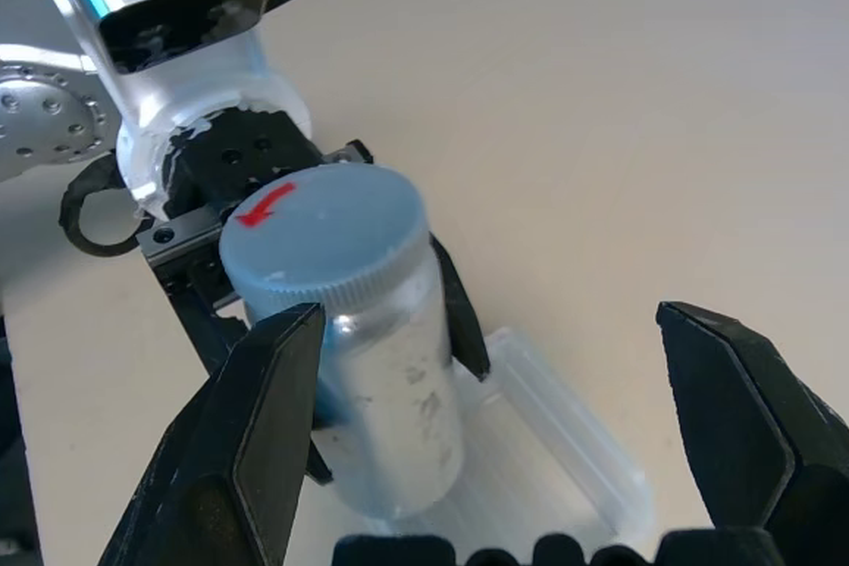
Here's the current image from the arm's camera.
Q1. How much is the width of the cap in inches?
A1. 2.0 inches.

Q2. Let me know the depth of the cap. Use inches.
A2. 5.6 inches.

